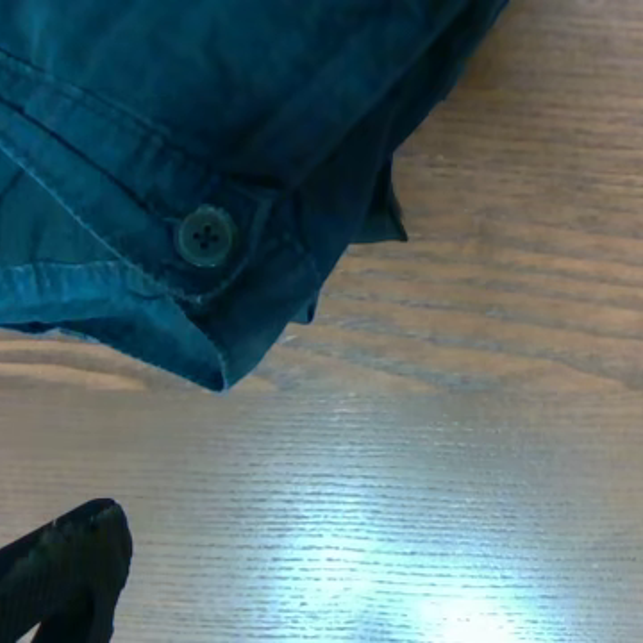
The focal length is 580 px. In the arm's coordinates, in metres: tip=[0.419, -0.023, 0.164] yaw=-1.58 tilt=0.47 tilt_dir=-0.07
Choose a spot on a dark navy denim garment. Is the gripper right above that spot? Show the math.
Dark navy denim garment: at (111, 159)
Where the gripper would land: (390, 402)
Gap right in the picture ≈ -0.075 m
Gap up in the picture ≈ 0.076 m
Picture right, in the arm's axes = (cos(yaw), sin(yaw)) = (cos(-1.58), sin(-1.58)) = (-0.009, -1.000)
Picture up, in the arm's axes = (-sin(yaw), cos(yaw)) = (1.000, -0.009)
Move = gap right × picture right + gap up × picture up = -0.075 × (-0.009, -1.000) + 0.076 × (1.000, -0.009) = (0.077, 0.074) m
New position = tip + move = (0.419, -0.023) + (0.077, 0.074) = (0.496, 0.051) m
Length of the move = √(0.077² + 0.074²) = 0.107 m
Lined up (within 0.02 m)? 0.107 ≥ 0.02, so no
